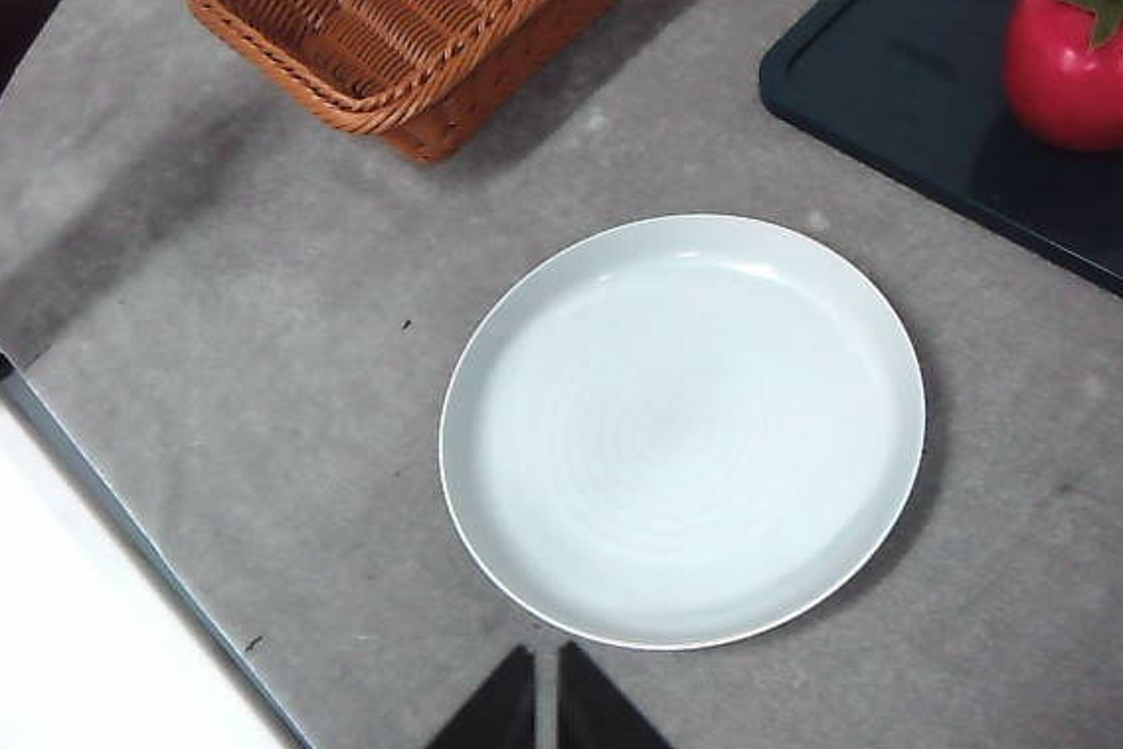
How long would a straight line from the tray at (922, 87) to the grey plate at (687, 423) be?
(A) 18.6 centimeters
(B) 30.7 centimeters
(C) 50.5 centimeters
A
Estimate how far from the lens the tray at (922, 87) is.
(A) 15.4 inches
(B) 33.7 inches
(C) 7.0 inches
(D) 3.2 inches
A
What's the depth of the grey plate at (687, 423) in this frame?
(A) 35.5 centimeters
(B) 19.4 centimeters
A
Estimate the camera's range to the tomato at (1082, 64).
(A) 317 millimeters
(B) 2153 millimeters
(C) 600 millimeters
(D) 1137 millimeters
A
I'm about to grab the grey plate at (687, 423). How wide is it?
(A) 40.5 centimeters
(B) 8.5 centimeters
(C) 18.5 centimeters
C
